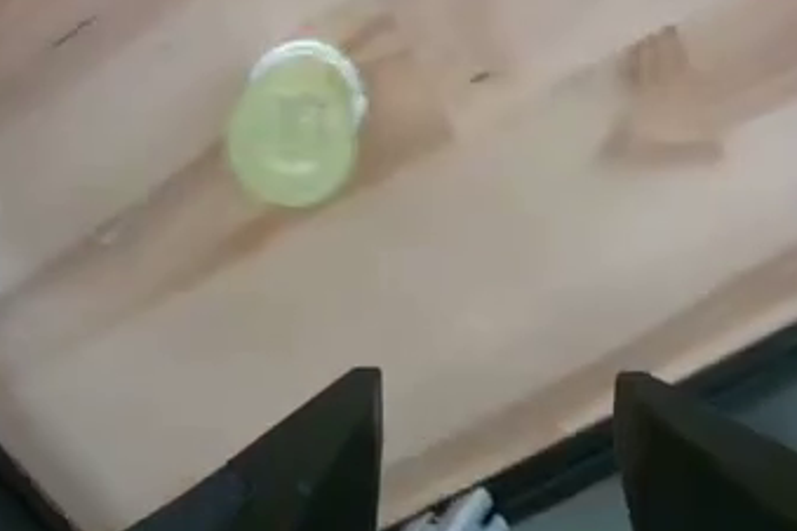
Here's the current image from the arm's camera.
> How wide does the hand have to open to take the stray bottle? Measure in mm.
30 mm
